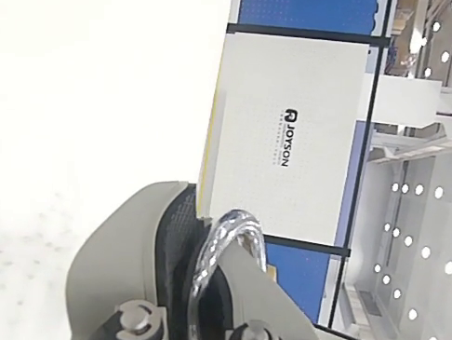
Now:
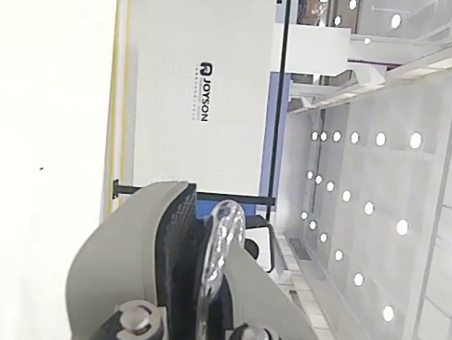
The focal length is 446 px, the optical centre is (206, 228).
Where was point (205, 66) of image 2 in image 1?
[290, 113]
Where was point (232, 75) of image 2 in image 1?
[316, 123]
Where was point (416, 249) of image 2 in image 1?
out of view
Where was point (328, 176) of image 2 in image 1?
[407, 230]
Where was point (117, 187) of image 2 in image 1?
hidden
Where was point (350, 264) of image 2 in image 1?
[424, 325]
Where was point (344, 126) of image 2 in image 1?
[428, 179]
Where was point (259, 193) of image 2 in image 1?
[335, 242]
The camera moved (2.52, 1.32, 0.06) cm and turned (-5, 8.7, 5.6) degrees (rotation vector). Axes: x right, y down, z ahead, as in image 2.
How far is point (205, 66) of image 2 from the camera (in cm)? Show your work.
Match in image 1: (290, 113)
Lens distortion: small
With the camera's turn undone = (290, 113) rotated by (5, -8.7, -5.6) degrees = (209, 68)
Disparity in x = 209 − 205 = 4 px, too small to triangulate
Depth by eye ≈ 275.7 cm
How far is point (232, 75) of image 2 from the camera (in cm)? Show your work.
Match in image 1: (316, 123)
Lens distortion: small
With the camera's turn undone = (316, 123) rotated by (5, -8.7, -5.6) degrees = (236, 77)
Disparity in x = 236 − 232 = 4 px, too small to triangulate
Depth by eye ≈ 276.0 cm
